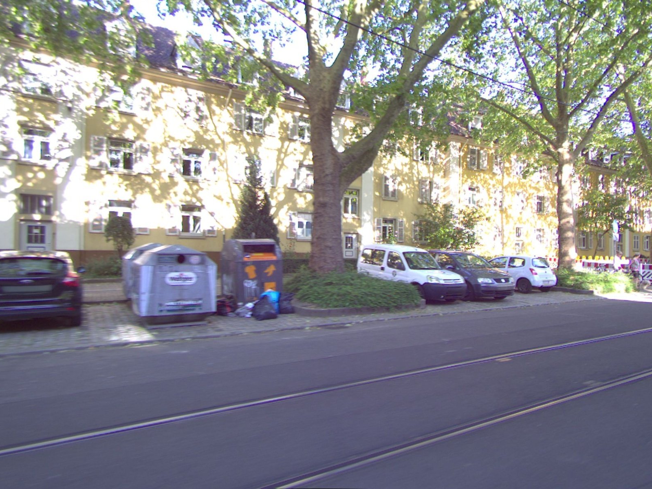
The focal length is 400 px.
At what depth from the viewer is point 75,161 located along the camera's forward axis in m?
18.5

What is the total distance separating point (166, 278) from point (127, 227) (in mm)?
10938

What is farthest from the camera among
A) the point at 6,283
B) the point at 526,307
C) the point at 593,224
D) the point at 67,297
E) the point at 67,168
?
the point at 593,224

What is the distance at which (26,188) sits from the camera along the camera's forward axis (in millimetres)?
17498

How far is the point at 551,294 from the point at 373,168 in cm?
1549

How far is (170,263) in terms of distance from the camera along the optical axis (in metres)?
8.04

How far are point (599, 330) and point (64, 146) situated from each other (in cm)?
2098

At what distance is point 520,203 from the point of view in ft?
117

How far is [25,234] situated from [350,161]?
15.0 meters

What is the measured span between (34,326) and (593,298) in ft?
52.6

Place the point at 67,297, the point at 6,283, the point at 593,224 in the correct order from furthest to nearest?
the point at 593,224 → the point at 67,297 → the point at 6,283

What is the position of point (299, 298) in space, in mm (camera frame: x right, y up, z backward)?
(-700, -1381, -10665)

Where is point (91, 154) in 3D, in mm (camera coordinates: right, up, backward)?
(-11133, 4108, -18929)

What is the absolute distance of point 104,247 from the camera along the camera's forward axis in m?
19.2

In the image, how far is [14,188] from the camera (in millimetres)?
17284

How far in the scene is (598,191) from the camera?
37.1 metres

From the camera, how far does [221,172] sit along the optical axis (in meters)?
22.2

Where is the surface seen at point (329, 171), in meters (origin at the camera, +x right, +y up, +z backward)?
(0.10, 2.08, -11.96)

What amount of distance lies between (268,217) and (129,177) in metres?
7.10

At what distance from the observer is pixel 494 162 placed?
111 feet

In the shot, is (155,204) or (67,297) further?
(155,204)

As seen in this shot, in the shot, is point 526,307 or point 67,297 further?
point 526,307

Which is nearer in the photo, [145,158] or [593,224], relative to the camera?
[145,158]
